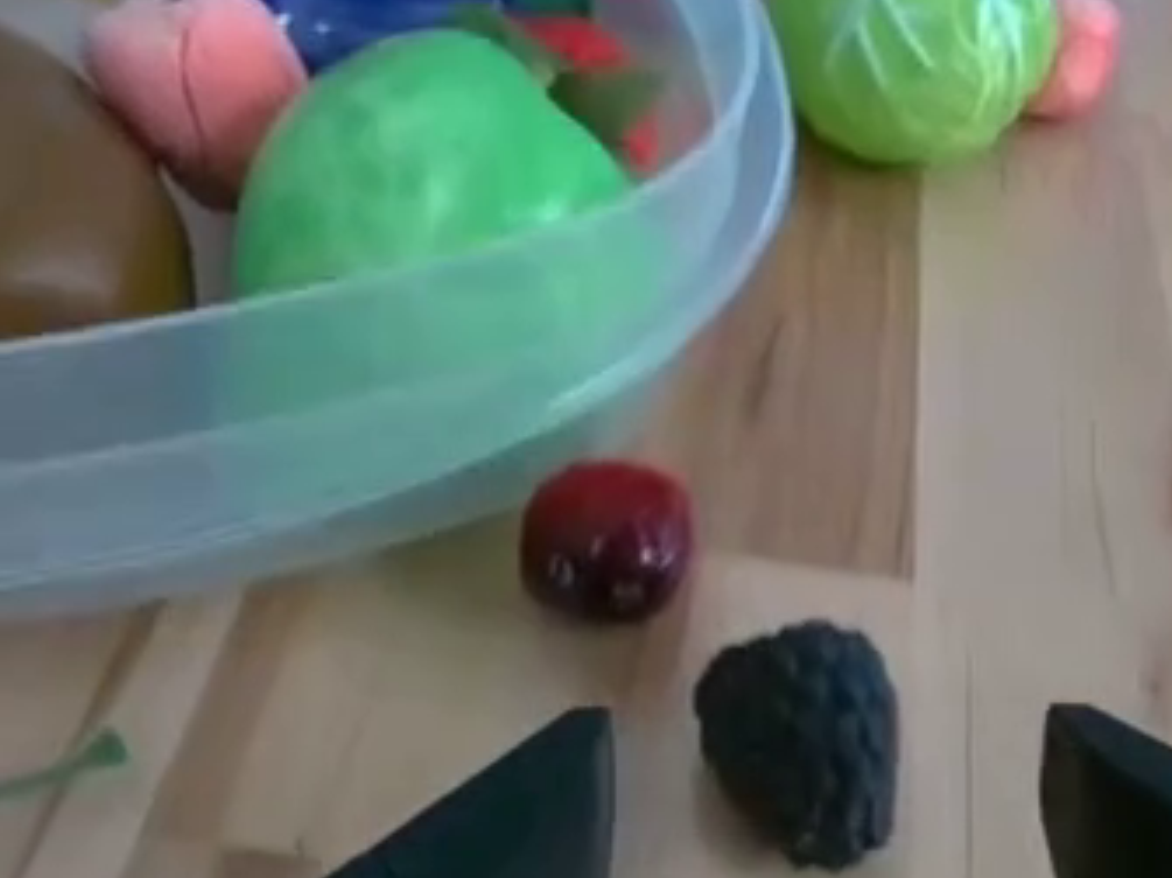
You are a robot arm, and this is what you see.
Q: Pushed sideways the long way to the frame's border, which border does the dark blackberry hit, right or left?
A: Left
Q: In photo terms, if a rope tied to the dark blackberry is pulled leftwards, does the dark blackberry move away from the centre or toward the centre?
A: Toward the centre
